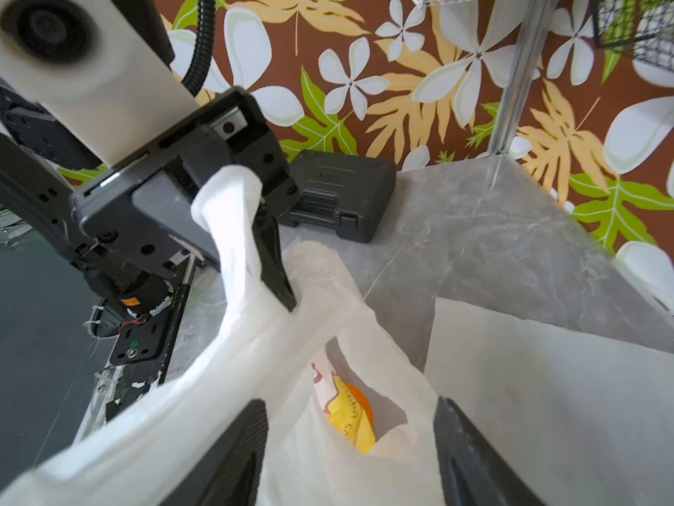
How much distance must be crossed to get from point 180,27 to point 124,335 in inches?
18.94

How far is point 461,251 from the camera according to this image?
0.495 metres

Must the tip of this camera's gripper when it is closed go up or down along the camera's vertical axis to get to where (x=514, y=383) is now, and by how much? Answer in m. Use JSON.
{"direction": "down", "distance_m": 0.099}

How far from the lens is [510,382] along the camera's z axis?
34.0 cm

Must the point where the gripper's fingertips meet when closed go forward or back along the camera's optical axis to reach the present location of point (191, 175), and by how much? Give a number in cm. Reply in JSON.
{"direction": "forward", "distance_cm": 3.6}

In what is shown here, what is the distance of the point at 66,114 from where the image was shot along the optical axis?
4.18 inches

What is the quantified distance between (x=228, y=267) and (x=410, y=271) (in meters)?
0.413

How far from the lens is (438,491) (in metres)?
0.205

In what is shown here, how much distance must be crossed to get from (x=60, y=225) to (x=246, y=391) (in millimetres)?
406

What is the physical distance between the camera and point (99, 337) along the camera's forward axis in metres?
0.469

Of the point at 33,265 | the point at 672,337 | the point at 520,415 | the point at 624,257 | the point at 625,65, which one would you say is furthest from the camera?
the point at 33,265

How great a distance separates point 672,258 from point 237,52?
762 mm

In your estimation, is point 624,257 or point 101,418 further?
point 624,257

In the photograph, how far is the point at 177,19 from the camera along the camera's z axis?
0.482 metres

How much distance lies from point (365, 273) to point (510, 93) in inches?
20.49

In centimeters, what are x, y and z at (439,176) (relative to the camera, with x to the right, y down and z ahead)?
(23.8, -16.4, 64.3)

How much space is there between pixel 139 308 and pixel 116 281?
78mm

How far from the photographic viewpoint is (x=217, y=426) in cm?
9.3

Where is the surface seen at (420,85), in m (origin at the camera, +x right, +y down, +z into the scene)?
(0.182, -0.338, 0.605)

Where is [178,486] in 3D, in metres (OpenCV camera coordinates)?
(-0.034, 0.046, 0.062)

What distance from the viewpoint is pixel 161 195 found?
12.7 cm

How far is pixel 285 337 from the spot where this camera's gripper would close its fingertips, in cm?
3.8

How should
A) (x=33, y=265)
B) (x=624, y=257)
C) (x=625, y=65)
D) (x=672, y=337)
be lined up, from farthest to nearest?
(x=33, y=265), (x=624, y=257), (x=625, y=65), (x=672, y=337)

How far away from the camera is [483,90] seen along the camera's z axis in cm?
62.8

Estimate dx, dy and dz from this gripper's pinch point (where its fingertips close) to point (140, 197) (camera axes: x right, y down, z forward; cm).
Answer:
(-9.0, -7.3, 3.3)

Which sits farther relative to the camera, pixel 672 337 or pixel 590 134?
pixel 590 134

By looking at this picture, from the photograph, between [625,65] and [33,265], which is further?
[33,265]
